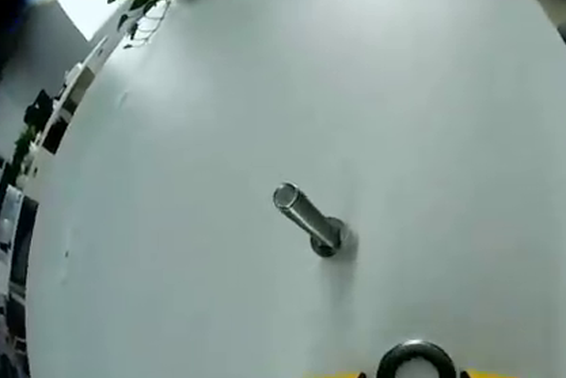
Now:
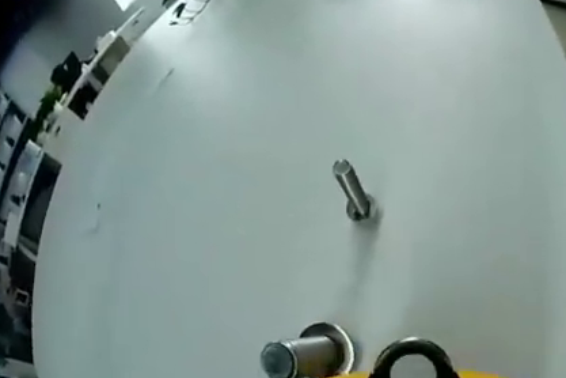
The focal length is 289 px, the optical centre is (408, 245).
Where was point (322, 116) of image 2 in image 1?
[280, 125]
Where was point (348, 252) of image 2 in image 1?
[321, 288]
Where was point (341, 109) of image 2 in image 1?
[300, 114]
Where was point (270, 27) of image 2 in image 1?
[226, 37]
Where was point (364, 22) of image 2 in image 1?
[323, 16]
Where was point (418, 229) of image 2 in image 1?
[404, 251]
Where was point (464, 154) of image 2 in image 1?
[451, 151]
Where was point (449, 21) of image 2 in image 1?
[418, 3]
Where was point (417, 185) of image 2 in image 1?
[397, 196]
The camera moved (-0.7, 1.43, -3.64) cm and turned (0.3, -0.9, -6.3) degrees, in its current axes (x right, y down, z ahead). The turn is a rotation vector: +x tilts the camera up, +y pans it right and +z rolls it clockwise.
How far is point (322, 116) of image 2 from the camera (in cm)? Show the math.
Same point in image 1: (280, 125)
Lens distortion: too large to triangulate
Estimated depth ≈ 21.6 cm
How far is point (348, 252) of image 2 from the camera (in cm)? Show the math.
Same point in image 1: (321, 288)
Lens distortion: small
With the camera's turn undone = (321, 288) rotated by (-0.3, 0.9, 6.3) degrees = (322, 280)
Parallax in y = 280 − 252 = 28 px
Pixels from centre = 280 − 245 = 35 px
Depth = (focal length × move down − pixels from centre × move ahead) / parallax = (289 × 1.43 − 35 × (-3.64)) / 28 = (413.27 − (-127.4)) / 28 = 540.67 / 28 = 19.3 cm
